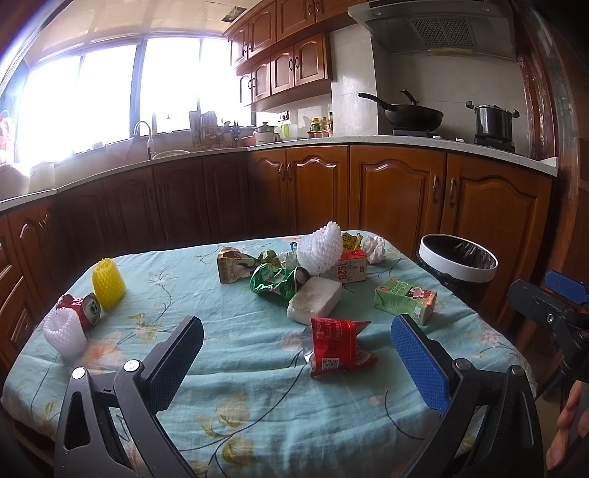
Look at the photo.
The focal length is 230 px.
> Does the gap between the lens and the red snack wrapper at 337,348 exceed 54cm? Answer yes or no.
No
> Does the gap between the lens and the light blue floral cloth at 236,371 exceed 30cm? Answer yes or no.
No
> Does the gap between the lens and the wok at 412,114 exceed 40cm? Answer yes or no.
Yes
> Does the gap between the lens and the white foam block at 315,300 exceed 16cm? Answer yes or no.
Yes
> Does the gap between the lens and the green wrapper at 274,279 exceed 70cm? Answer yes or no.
No
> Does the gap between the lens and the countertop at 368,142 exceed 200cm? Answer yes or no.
No
